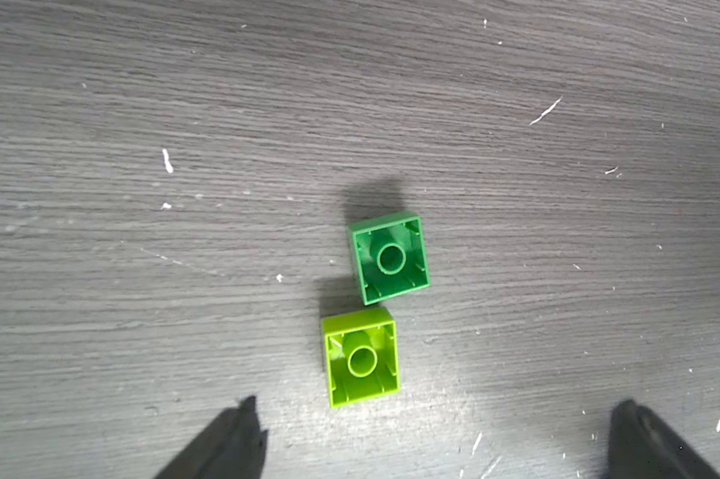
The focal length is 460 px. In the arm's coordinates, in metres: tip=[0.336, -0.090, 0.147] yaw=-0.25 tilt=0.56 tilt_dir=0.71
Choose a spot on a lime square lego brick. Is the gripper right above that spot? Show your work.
Lime square lego brick: pixel (362, 332)
Where the gripper would land: (332, 284)
Offset right in the image ≈ 0.012 m
Offset up in the image ≈ -0.020 m
Image right, in the arm's axes = (cos(yaw), sin(yaw)) = (cos(-0.25), sin(-0.25)) = (0.969, -0.247)
Image up, in the arm's axes = (-sin(yaw), cos(yaw)) = (0.247, 0.969)
Move = offset right × image right + offset up × image up = 0.012 × (0.969, -0.247) + (-0.020) × (0.247, 0.969) = (0.007, -0.022) m
Goal = tip + move = (0.336, -0.090) + (0.007, -0.022) = (0.343, -0.112) m
Distance to move = √(0.007² + (-0.022)²) = 0.023 m
Lined up (within 0.02 m)? 0.023 ≥ 0.02, so no
